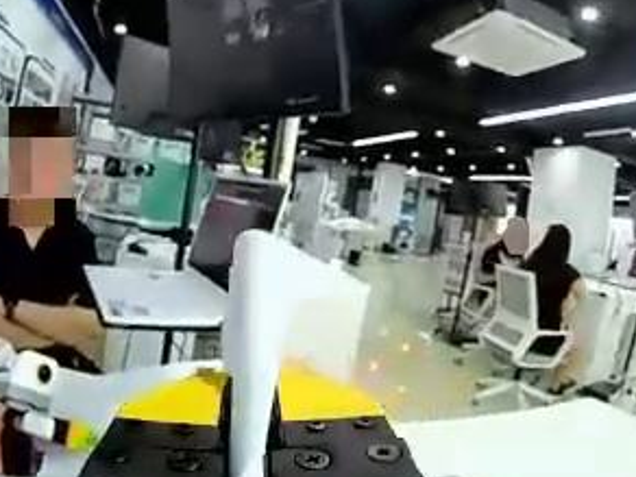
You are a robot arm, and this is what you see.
Prompt: Next, the distance between pixel (506, 29) and pixel (18, 64). In centimeters, please. Return JSON.
Response: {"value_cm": 358}

Prompt: Please tell me whether pixel (316, 133) or pixel (438, 358) is farther from the camera. Return JSON.
Response: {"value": "pixel (316, 133)"}

Prompt: Depth of pixel (168, 166) from the viewer, in centimeters? Return JSON.
Response: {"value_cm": 156}

